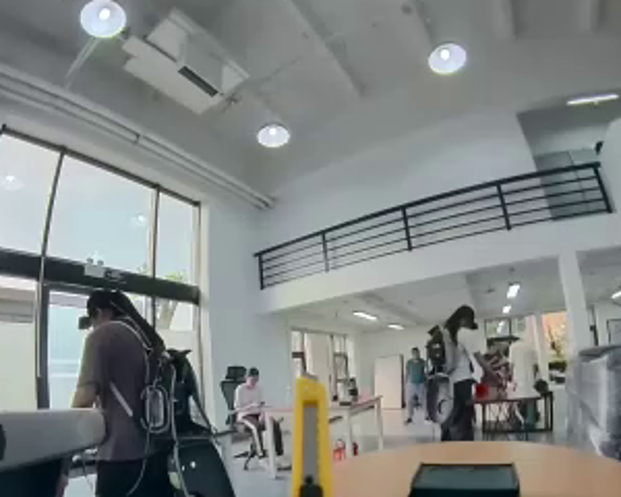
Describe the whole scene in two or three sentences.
This is a bright, high-ceilinged indoor space with white walls, large windows on the left and an upper level edged by a railing. Several people are spread around the room, some standing and one seated at a table, and two of those standing wear gear on their heads and backs. A round-edged wooden tabletop and an upright yellow object are in the foreground.

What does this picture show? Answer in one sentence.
It shows people working in a large, white, open-plan room with tables, tall windows and hanging ceiling lamps.

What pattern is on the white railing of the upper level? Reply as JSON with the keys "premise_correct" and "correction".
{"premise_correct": false, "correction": "The railing is black, not white, and is made of plain horizontal bars between posts."}

How far from the camera would you say the point @ x=468, y=491 is? Report lengths in m.
0.47 m.

